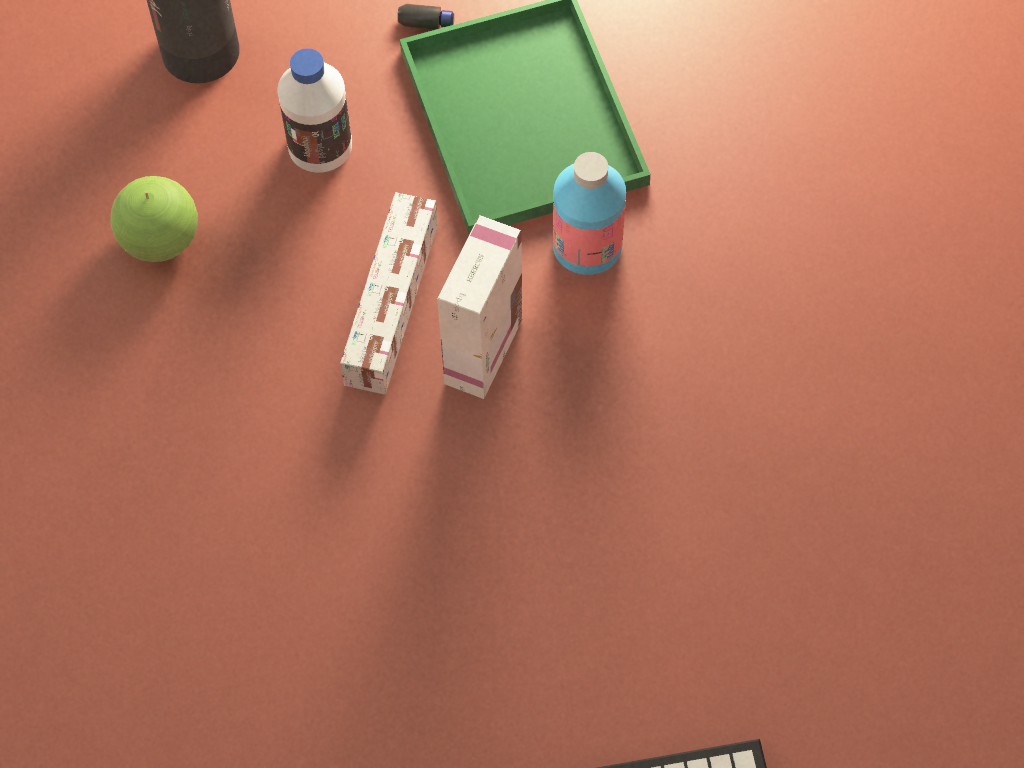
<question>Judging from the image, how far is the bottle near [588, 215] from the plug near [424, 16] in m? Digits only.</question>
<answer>0.32</answer>
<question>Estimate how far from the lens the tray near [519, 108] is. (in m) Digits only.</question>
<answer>2.02</answer>
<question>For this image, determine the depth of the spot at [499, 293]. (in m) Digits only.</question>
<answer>1.79</answer>
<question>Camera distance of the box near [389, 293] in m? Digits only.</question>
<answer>1.89</answer>
